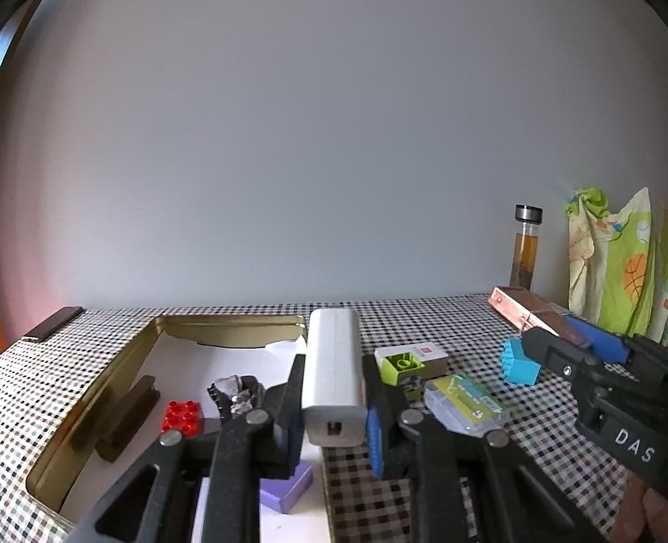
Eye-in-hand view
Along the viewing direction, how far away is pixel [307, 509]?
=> 130 mm
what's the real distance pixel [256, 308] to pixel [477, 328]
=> 381 mm
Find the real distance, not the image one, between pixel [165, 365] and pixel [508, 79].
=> 879 mm
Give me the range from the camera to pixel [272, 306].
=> 498 mm
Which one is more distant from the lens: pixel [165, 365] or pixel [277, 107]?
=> pixel [277, 107]
